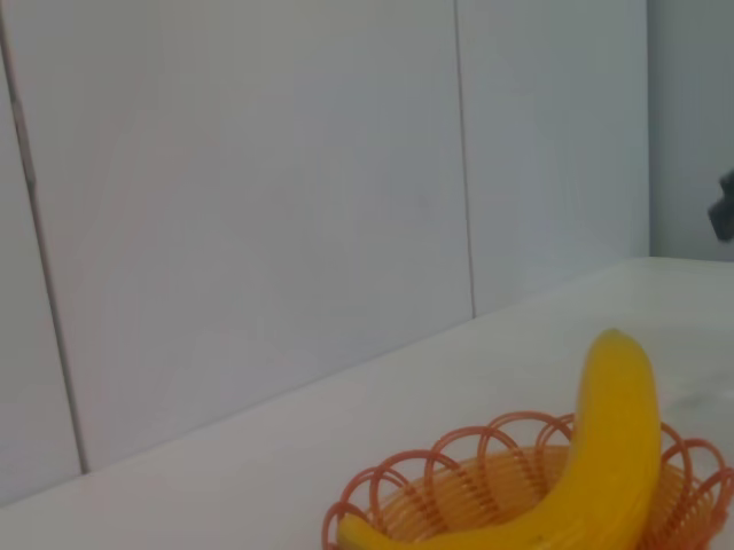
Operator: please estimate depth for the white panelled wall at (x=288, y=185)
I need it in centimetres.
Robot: 52.0 cm.
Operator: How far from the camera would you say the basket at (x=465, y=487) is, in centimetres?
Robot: 32.3 cm.
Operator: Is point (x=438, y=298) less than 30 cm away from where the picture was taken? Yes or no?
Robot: No.
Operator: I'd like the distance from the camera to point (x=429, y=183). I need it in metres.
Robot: 0.625 m.
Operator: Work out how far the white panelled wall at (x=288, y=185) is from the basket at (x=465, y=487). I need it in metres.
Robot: 0.277 m.
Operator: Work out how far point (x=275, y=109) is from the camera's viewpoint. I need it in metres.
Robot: 0.504 m.
